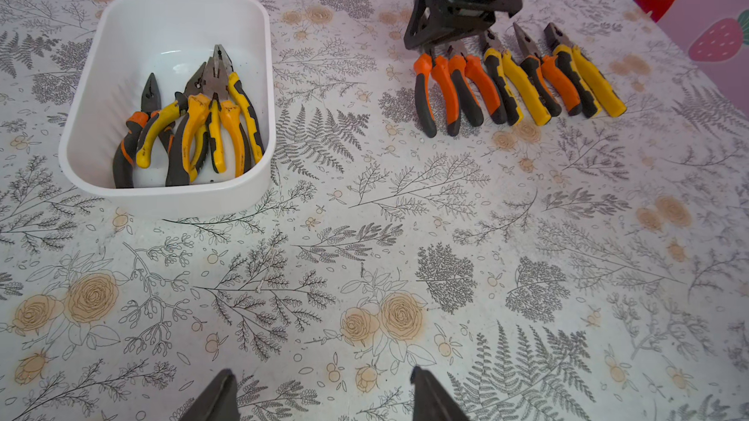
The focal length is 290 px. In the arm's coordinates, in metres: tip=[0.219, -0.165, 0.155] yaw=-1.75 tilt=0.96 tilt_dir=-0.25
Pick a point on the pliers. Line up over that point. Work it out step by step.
Pliers: at (150, 100)
Where the gripper would land: (315, 378)
Error right in the picture ≈ -0.180 m
Error up in the picture ≈ 0.240 m
Picture right, in the arm's axes = (cos(yaw), sin(yaw)) = (cos(-1.75), sin(-1.75)) = (-0.178, -0.984)
Picture up, in the arm's axes = (-sin(yaw), cos(yaw)) = (0.984, -0.178)
Move = error right × picture right + error up × picture up = -0.180 × (-0.178, -0.984) + 0.240 × (0.984, -0.178) = (0.268, 0.134) m
New position = tip + move = (0.219, -0.165) + (0.268, 0.134) = (0.487, -0.031) m
Distance to move = √(0.268² + 0.134²) = 0.300 m
Already lined up (within 0.02 m)? 0.300 ≥ 0.02, so no
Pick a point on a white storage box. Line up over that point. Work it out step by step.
White storage box: at (161, 28)
Where the gripper would land: (315, 378)
Error right in the picture ≈ -0.178 m
Error up in the picture ≈ 0.316 m
Picture right, in the arm's axes = (cos(yaw), sin(yaw)) = (cos(-1.75), sin(-1.75)) = (-0.178, -0.984)
Picture up, in the arm's axes = (-sin(yaw), cos(yaw)) = (0.984, -0.178)
Move = error right × picture right + error up × picture up = -0.178 × (-0.178, -0.984) + 0.316 × (0.984, -0.178) = (0.343, 0.119) m
New position = tip + move = (0.219, -0.165) + (0.343, 0.119) = (0.562, -0.046) m
Distance to move = √(0.343² + 0.119²) = 0.363 m
Already lined up (within 0.02 m)? 0.363 ≥ 0.02, so no
